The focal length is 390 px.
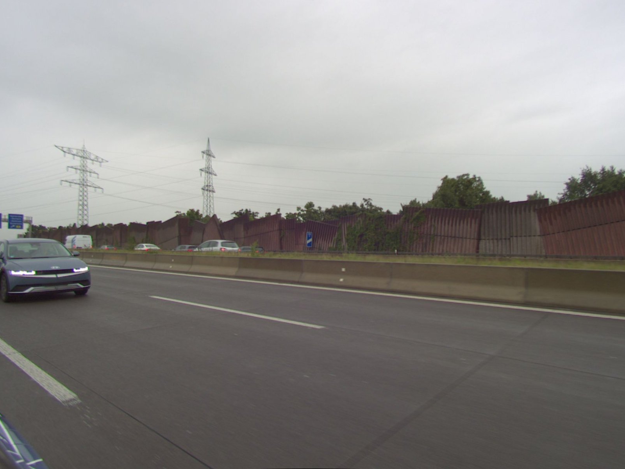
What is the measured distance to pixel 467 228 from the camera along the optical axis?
30.6m

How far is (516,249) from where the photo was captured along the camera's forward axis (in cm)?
2855

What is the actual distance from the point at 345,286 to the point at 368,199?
3579cm

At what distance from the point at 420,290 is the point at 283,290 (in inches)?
153

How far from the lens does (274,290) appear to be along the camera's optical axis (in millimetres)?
11478

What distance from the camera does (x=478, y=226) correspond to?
1187 inches

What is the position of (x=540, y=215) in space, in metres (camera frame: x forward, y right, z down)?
(27.38, 16.01, -1.27)

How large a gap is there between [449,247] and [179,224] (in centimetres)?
4211

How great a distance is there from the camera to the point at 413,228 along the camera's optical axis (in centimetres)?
3352

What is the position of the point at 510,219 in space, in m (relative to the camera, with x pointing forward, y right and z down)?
(28.82, 14.63, -1.09)

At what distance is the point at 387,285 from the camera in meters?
11.1

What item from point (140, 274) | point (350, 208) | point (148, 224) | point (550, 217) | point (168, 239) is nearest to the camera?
point (140, 274)

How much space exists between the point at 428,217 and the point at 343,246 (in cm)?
920

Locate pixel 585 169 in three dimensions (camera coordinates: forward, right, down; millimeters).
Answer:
(67873, 47518, -11029)

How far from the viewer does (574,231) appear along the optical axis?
26.2 metres

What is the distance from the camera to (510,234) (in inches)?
1134

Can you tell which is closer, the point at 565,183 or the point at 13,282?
the point at 13,282

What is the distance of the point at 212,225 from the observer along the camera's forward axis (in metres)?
53.3

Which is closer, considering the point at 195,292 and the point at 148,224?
the point at 195,292

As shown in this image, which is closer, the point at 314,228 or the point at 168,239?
the point at 314,228

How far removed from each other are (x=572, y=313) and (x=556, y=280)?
1.08 m

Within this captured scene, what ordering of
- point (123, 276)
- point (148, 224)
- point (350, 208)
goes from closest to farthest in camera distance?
point (123, 276) < point (350, 208) < point (148, 224)

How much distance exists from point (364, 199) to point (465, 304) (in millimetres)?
38852
